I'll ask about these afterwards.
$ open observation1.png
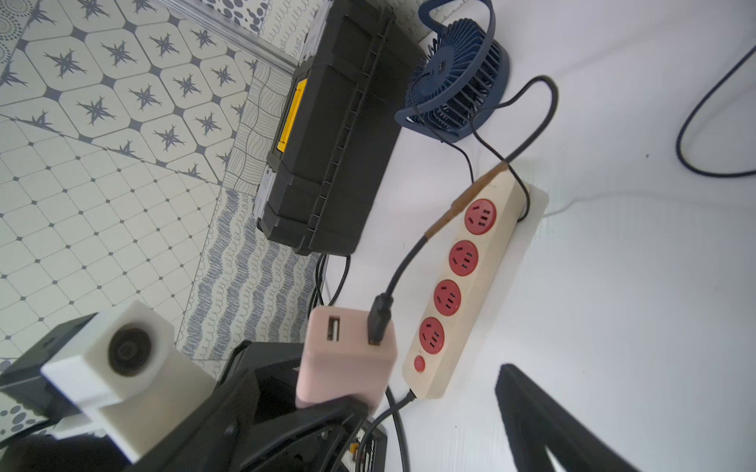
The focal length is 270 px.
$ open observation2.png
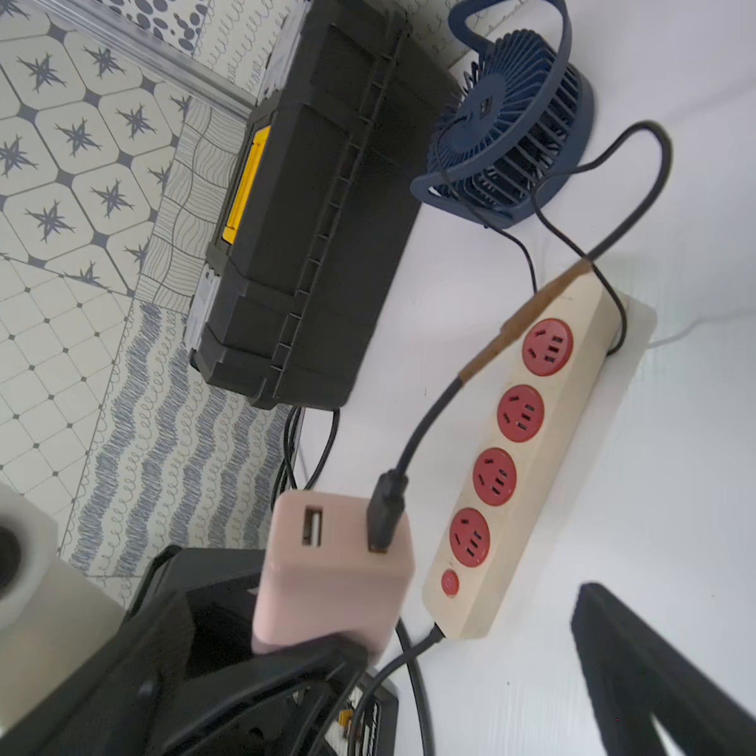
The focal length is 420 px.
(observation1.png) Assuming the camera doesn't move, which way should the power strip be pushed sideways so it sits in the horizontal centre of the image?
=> left
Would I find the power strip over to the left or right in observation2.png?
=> right
